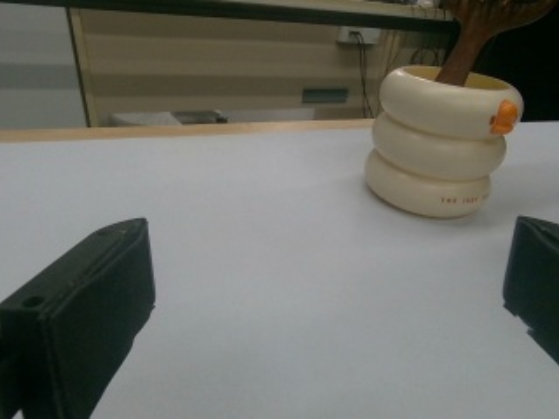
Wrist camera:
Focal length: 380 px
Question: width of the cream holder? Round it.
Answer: 4 inches.

